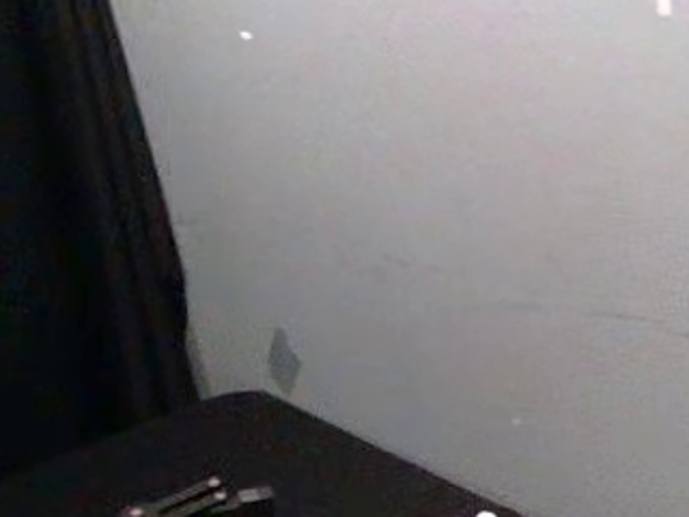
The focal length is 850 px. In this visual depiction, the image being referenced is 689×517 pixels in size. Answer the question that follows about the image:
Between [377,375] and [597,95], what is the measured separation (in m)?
0.350

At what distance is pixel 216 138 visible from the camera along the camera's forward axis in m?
0.858

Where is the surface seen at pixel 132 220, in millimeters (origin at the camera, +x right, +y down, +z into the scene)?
(-236, -42, 991)

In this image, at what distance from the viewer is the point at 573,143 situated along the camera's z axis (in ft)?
1.618

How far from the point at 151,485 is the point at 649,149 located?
53.0 cm

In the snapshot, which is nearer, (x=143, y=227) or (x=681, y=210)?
(x=681, y=210)

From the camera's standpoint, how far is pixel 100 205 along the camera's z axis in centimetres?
97.2

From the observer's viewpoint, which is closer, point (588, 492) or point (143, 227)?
point (588, 492)

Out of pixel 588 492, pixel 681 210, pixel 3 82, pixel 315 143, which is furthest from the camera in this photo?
pixel 3 82

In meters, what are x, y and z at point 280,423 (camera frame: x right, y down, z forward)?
(-0.060, 0.162, 0.839)

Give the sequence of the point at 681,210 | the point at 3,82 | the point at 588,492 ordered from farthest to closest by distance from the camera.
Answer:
the point at 3,82
the point at 588,492
the point at 681,210

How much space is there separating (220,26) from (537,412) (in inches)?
17.86

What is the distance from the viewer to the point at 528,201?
536 millimetres

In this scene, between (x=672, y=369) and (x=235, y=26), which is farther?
(x=235, y=26)

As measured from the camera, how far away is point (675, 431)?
1.596ft

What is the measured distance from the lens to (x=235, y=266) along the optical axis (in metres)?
0.903

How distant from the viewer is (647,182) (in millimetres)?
458

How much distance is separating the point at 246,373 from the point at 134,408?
0.164 m

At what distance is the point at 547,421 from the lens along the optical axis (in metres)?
0.578

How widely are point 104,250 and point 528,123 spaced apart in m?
0.605

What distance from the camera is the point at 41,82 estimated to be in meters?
0.969

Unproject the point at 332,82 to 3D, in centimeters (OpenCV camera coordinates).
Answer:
(-0.8, -13.8, 67.6)

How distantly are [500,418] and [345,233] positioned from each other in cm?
20.6
